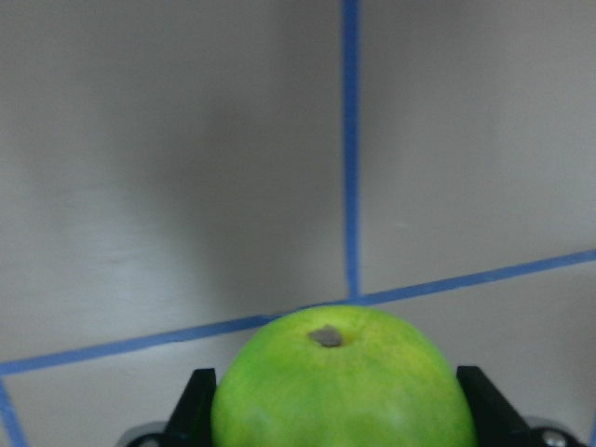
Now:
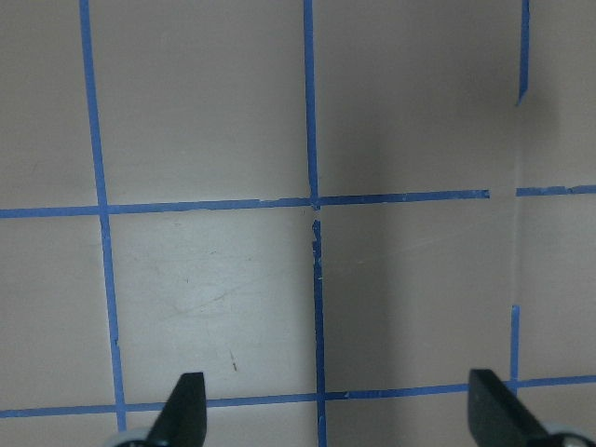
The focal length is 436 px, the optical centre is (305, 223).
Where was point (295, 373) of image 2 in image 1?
out of view
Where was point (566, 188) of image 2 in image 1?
out of view
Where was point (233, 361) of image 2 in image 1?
out of view
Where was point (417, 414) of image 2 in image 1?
out of view
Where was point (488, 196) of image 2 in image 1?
out of view
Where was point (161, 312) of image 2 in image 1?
out of view
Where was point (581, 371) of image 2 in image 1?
out of view
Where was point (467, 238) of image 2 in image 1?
out of view
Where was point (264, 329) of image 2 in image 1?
out of view
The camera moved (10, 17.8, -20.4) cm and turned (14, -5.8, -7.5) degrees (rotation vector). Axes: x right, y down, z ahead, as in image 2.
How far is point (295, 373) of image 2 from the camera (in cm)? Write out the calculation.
In image 1: out of view, so can't triangulate
Estimated depth ≈ 53.4 cm
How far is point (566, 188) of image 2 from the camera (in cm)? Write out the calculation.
In image 1: out of view, so can't triangulate
Estimated depth ≈ 50.8 cm
